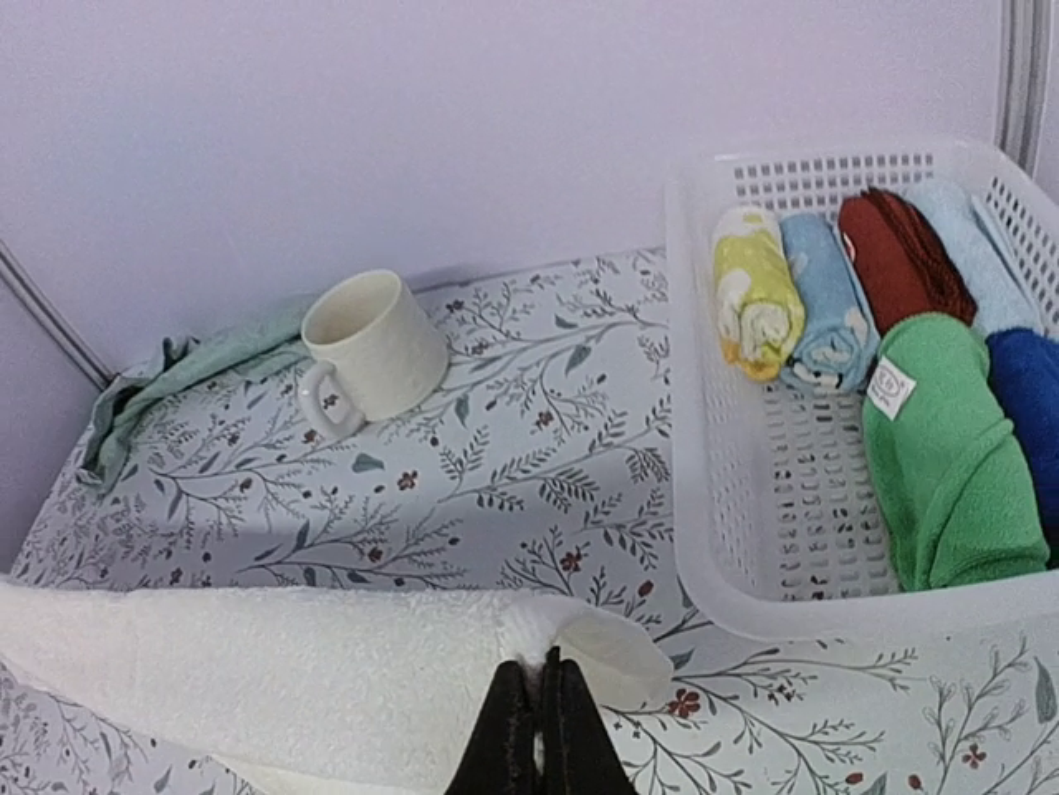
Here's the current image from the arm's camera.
The mug is approximately 4 inches in width.
Of the green towel located at x=186, y=363 and the mug, the one farther from the camera is the green towel.
Depth comparison of the white basket and the cream terry towel located at x=348, y=688: the farther is the white basket.
